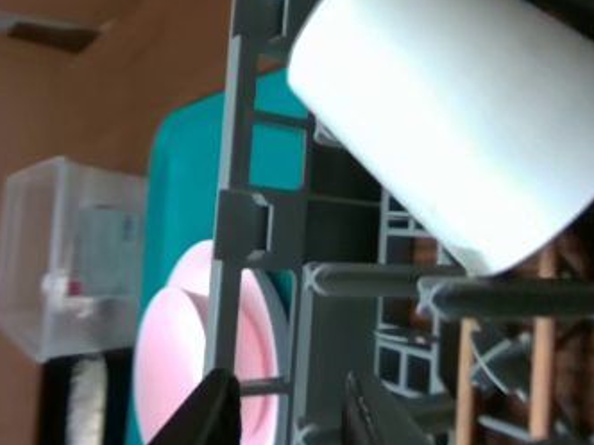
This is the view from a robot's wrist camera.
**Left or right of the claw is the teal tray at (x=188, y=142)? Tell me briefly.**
My answer: left.

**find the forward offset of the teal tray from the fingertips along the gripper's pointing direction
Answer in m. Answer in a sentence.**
It's 0.420 m.

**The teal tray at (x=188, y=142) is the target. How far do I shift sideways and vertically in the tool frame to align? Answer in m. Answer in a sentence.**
Move the gripper 0.093 m to the left and 0.109 m down.

